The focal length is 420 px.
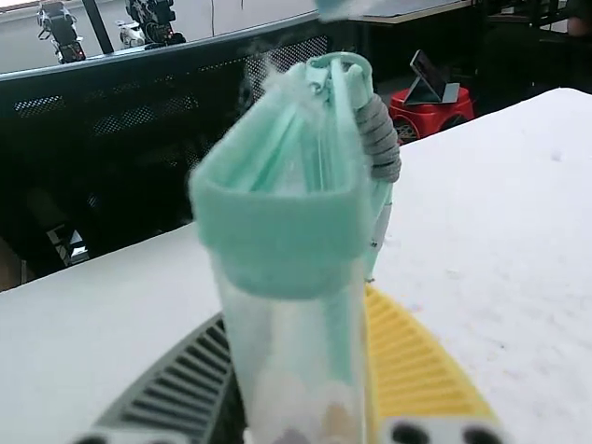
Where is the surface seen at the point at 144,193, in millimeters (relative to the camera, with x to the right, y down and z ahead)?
(-208, -39, 581)

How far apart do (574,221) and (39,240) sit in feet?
4.914

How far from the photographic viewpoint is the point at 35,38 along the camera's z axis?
143.5cm

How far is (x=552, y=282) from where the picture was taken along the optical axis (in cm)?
32.6

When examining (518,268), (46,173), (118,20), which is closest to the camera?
(518,268)

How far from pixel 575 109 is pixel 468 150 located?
0.191 meters

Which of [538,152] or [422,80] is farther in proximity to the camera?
[422,80]

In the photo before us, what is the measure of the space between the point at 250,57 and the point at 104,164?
8.93 inches

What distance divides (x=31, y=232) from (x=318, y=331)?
1513 mm

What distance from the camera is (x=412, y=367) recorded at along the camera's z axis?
0.398 ft

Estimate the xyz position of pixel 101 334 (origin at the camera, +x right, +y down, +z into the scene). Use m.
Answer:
(-0.163, 0.094, 0.354)

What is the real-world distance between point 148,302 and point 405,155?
14.21 inches

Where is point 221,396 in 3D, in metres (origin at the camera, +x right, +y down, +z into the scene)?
(-0.020, 0.046, 0.112)

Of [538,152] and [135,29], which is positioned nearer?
[538,152]

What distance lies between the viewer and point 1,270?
104.8 centimetres

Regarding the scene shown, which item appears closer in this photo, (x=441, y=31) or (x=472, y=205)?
(x=472, y=205)

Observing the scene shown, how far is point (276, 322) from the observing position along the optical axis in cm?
11.5

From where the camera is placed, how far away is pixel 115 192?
1.864 ft

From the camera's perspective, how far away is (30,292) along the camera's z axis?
1.382 ft

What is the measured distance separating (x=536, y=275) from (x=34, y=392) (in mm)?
394

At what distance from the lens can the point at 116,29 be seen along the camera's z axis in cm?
138.8

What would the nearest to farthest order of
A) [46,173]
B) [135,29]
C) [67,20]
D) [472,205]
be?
[472,205]
[46,173]
[67,20]
[135,29]

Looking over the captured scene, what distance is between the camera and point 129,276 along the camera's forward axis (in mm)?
418
